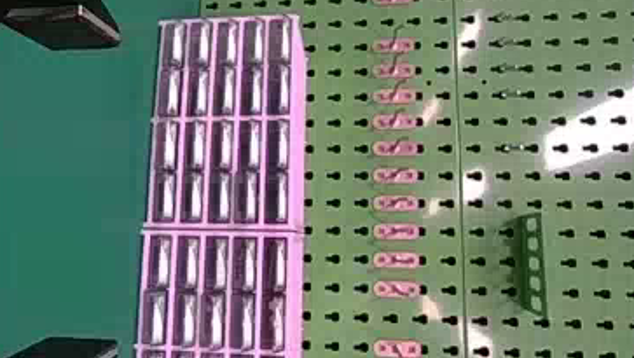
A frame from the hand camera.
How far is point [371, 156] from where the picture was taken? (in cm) About 69 centimeters.
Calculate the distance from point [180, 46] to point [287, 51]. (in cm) About 17 centimeters, straight-line.
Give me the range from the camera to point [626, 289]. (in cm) Close to 62 centimeters.
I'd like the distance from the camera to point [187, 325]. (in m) It's about 0.50 meters away.
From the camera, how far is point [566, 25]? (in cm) About 71 centimeters.
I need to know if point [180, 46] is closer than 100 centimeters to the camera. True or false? true
